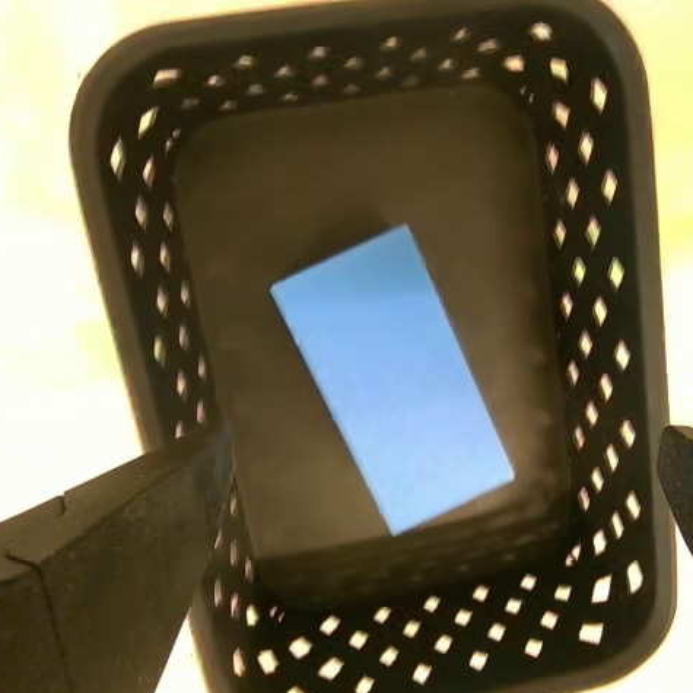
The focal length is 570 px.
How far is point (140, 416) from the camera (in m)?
0.142
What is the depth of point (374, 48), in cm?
14.6
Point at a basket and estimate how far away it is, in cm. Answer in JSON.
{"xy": [629, 365], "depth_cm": 16.2}
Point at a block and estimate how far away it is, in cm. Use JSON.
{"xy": [391, 378], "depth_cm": 15.8}
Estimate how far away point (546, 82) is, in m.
0.167
